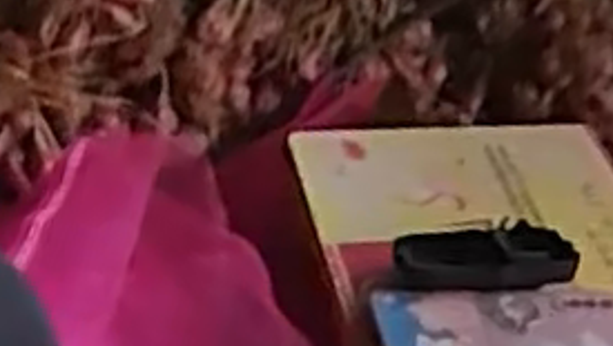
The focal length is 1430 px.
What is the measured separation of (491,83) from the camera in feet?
3.814

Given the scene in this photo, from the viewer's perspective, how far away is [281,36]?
1.103 meters

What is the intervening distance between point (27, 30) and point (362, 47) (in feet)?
0.863

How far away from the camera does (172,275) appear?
0.891 m

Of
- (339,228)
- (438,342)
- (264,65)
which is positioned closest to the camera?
(438,342)

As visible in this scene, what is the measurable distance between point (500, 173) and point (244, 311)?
249 mm

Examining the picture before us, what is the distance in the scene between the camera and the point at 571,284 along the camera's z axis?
0.914m

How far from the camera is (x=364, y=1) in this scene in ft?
3.727

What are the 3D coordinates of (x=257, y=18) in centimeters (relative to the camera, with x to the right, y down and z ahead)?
(-3.7, -11.7, 108.9)

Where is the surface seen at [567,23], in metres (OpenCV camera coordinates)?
(0.210, -0.120, 1.177)

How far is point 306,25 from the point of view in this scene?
1.112 m

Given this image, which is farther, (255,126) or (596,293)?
(255,126)

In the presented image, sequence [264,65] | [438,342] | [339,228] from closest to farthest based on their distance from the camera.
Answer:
[438,342] → [339,228] → [264,65]

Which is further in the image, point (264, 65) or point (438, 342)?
point (264, 65)

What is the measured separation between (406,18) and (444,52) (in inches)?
1.66

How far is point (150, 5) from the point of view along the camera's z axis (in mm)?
1056

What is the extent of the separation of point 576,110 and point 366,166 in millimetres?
225

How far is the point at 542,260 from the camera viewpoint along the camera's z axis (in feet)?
2.971

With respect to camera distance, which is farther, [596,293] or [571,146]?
[571,146]

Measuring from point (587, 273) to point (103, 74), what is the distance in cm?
37.9

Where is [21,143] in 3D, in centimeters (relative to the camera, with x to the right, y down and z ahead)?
(-21.0, -2.2, 104.1)

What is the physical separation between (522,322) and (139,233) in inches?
9.74

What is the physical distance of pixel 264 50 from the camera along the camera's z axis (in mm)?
1086
